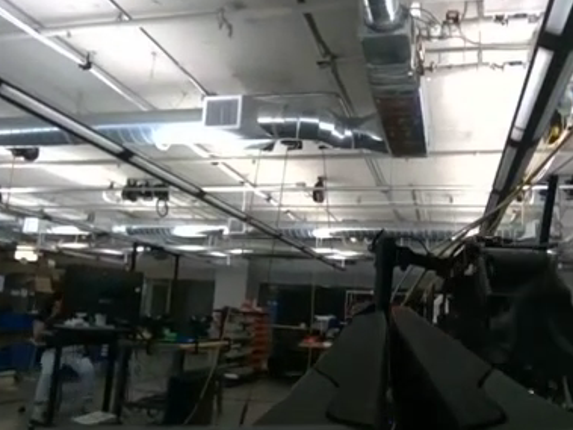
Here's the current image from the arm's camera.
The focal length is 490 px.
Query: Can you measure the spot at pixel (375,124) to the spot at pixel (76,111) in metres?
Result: 2.3
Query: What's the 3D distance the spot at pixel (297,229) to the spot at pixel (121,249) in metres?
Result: 1.8
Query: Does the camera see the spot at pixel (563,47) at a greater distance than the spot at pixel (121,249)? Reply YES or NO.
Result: NO
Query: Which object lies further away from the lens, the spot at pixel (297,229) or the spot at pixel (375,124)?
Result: spot at pixel (297,229)
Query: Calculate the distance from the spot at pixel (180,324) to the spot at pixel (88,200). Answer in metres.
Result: 1.7
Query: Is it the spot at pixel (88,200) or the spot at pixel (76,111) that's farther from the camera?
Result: spot at pixel (88,200)
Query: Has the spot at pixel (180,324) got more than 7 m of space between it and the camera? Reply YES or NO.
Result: NO
